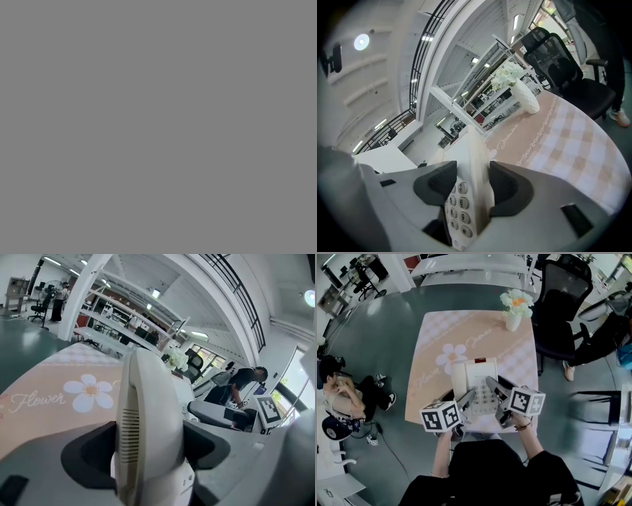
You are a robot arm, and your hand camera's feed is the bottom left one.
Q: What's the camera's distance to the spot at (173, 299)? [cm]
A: 257.0
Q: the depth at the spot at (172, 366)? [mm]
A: 489
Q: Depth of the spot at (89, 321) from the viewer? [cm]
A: 168.9
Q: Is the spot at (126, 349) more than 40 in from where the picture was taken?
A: yes
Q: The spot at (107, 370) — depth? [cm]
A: 41.0
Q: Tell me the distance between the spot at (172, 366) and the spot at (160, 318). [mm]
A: 6207
